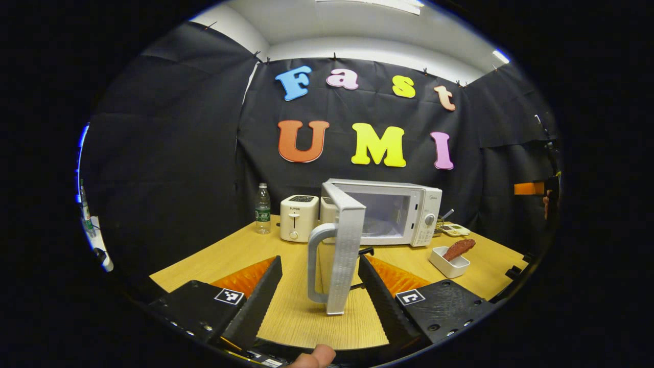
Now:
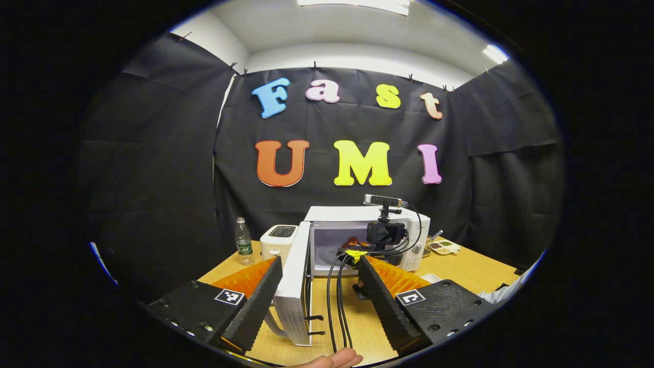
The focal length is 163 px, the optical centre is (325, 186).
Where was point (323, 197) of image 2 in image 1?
[340, 173]
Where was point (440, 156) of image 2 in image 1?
[452, 144]
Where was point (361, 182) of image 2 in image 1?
[377, 162]
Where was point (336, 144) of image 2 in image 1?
[354, 126]
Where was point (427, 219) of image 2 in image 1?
[439, 190]
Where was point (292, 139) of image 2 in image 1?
[313, 120]
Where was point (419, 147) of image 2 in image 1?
[432, 134]
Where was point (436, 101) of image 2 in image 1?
[449, 94]
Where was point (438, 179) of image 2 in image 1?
[450, 165]
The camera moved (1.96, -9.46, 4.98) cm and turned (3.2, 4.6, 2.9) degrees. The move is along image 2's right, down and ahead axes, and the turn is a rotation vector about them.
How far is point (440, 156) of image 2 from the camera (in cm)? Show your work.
Match in image 1: (452, 144)
Lens distortion: too large to triangulate
Depth ≈ 90.1 cm
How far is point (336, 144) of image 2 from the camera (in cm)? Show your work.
Match in image 1: (354, 126)
Lens distortion: too large to triangulate
Depth ≈ 90.5 cm
